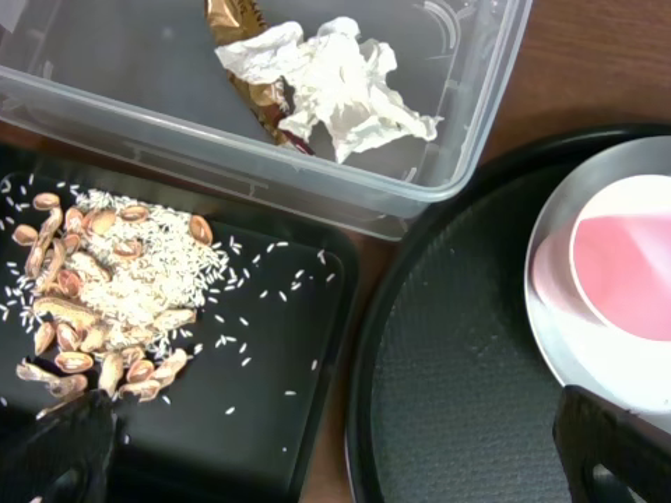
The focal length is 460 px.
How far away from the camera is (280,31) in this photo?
283 millimetres

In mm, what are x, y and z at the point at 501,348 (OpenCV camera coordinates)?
(104, 61, 283)

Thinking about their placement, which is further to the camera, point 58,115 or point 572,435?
point 58,115

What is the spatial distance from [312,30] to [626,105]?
0.22 metres

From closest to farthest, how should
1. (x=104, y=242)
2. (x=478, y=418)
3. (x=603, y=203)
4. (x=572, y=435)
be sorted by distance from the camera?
(x=572, y=435) < (x=603, y=203) < (x=478, y=418) < (x=104, y=242)

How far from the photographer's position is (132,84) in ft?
1.05

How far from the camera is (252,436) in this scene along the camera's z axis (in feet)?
0.92

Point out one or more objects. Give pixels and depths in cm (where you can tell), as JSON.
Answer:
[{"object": "clear tub", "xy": [478, 140]}, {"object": "napkin", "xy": [345, 84], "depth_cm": 26.9}, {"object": "black bin", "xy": [270, 407], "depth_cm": 28.4}]

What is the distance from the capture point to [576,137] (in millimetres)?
283

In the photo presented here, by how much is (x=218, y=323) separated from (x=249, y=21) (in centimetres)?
20.1

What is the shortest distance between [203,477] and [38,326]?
146mm

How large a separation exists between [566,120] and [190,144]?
9.70 inches

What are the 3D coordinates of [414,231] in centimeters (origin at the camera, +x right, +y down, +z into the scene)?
(4.9, -1.3, 28.1)

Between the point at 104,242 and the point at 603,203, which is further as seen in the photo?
the point at 104,242

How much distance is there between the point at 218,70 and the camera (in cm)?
31.9

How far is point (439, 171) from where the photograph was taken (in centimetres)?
29.1

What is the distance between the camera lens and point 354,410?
0.872 ft

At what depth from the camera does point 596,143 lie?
286mm
